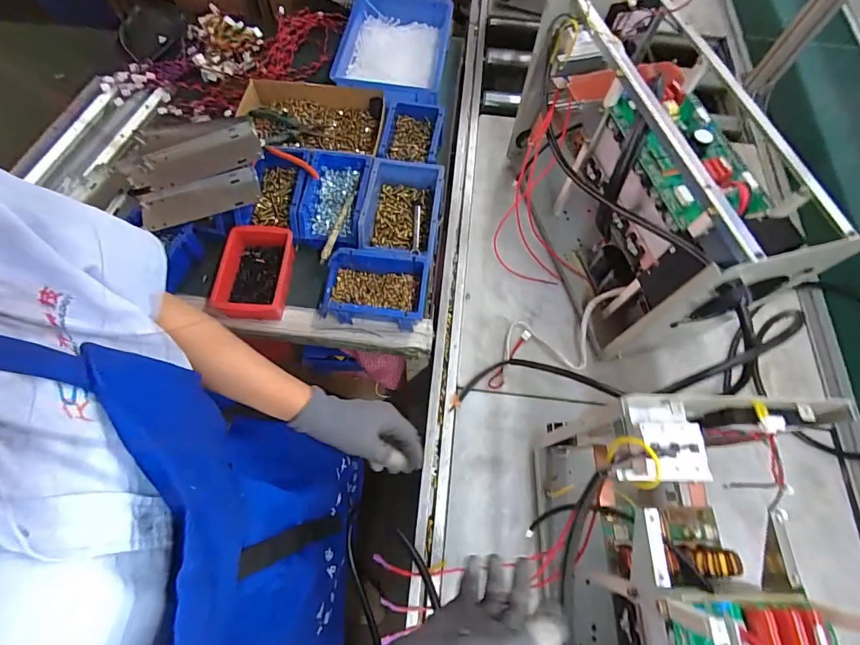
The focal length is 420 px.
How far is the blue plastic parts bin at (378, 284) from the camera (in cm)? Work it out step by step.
Endpoints: (326, 279), (427, 293)
Real size ≈ 15.7 cm
Size in pixels = √((427 - 326)² + (293 - 279)²) = 102 px
Distance = focal length × real size / size in pixels = 420 × 15.7 / 102 = 64.6 cm
